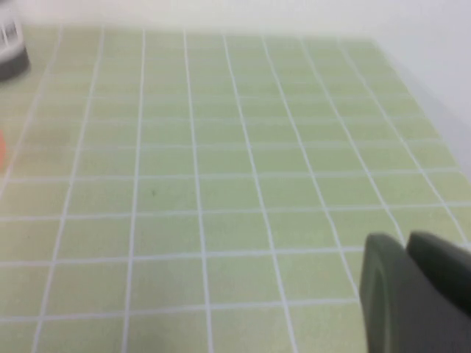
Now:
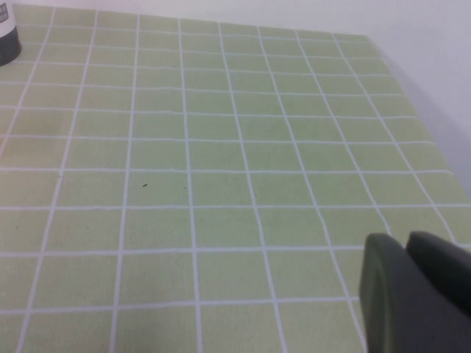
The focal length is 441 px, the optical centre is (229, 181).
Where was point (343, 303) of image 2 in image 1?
[354, 304]
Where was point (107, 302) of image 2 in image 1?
[118, 308]
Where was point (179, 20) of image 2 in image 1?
[184, 31]
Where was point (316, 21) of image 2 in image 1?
[320, 26]
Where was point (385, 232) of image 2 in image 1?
[395, 232]
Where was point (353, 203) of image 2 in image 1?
[362, 204]
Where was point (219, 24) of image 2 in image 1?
[224, 33]
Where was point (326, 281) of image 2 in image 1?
[337, 282]
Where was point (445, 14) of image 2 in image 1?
[450, 14]
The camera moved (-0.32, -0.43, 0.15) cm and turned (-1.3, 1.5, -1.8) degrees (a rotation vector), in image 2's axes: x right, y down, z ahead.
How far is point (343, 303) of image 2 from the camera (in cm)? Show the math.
Match in image 1: (354, 304)
Lens distortion: small
Corrected for the turn = (354, 304) rotated by (1.3, -1.5, 1.8) degrees = (337, 296)
Parallax in y = 296 − 303 = -7 px, too small to triangulate
Depth ≈ 29.8 cm
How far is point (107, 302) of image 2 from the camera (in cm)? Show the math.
Match in image 1: (118, 308)
Lens distortion: small
Corrected for the turn = (118, 308) rotated by (1.3, -1.5, 1.8) degrees = (103, 294)
Parallax in y = 294 − 302 = -8 px, too small to triangulate
Depth ≈ 27.0 cm
